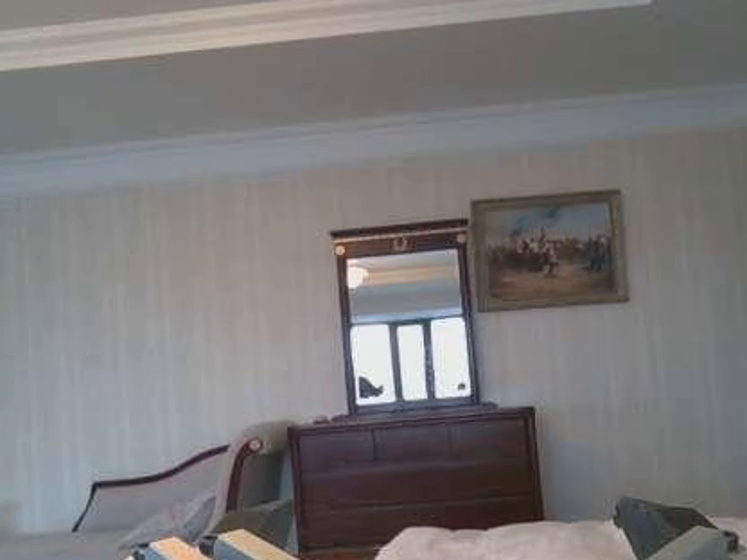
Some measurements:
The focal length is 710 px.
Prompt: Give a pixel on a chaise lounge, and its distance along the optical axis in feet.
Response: (60, 546), 10.7 feet

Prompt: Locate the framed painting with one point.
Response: (552, 250)

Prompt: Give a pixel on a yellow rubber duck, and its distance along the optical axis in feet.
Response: The camera can't see the yellow rubber duck from here.

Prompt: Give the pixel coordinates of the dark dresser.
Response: (413, 478)

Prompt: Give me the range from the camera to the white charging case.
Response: The camera can't see the white charging case from here.

